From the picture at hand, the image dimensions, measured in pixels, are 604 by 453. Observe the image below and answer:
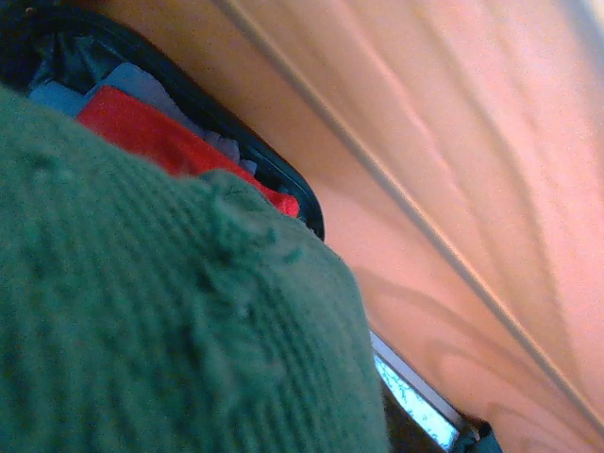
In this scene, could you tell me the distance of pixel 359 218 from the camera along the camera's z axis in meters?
0.445

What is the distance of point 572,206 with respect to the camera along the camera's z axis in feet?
1.072

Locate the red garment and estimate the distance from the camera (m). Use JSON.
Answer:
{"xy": [170, 146], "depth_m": 0.329}

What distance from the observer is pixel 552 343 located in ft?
1.465

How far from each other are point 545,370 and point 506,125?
360 mm

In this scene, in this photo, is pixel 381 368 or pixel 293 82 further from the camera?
pixel 381 368

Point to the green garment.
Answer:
[160,320]

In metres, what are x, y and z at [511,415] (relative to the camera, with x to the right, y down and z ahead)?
(0.335, 0.304, 0.581)

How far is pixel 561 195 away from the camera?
325 mm

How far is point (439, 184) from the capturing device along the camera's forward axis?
14.57 inches

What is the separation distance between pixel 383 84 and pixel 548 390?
18.86 inches

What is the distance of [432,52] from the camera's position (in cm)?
29.2

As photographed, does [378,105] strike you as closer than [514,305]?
Yes

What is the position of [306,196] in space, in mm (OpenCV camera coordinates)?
(4, -33, 424)

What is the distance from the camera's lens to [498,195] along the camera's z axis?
0.351 metres

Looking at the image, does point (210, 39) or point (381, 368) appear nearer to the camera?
point (210, 39)

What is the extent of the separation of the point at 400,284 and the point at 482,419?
33.8cm

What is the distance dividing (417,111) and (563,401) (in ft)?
1.539

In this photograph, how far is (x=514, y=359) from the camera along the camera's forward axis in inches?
19.40
